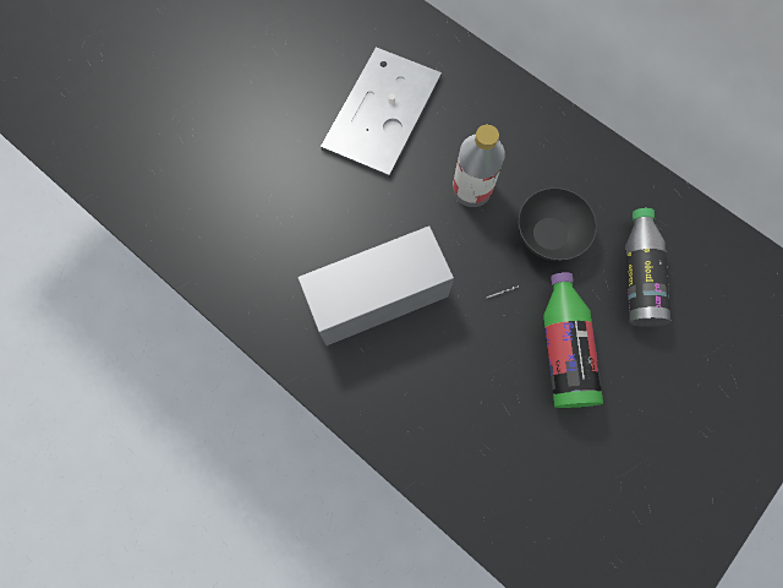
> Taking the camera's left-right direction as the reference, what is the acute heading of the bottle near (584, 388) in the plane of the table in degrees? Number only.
87
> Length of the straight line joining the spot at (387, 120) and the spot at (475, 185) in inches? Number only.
8
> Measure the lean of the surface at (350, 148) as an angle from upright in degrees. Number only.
90
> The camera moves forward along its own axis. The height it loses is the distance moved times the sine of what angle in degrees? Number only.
74
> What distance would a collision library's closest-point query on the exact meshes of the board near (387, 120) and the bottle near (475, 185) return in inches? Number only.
4
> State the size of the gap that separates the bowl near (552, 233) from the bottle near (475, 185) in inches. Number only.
2
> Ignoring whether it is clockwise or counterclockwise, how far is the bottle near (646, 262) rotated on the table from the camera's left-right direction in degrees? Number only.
86
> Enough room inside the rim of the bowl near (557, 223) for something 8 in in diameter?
no
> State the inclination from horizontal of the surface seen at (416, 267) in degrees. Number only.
0
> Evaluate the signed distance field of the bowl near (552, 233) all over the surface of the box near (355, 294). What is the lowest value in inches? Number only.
5
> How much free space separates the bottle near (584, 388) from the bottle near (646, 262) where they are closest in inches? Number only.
2
